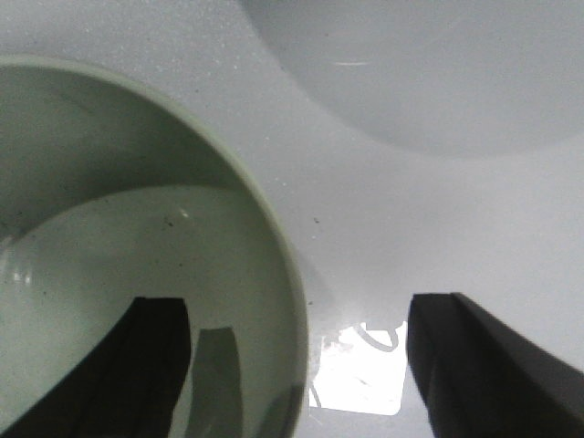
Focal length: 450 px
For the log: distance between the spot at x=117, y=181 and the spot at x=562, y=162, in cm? 16.0 cm
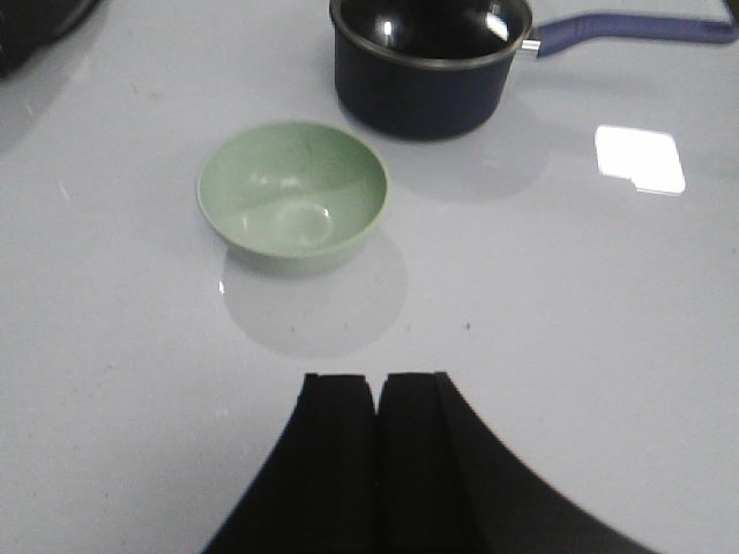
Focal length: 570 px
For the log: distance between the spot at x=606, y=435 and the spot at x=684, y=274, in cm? 16.2 cm
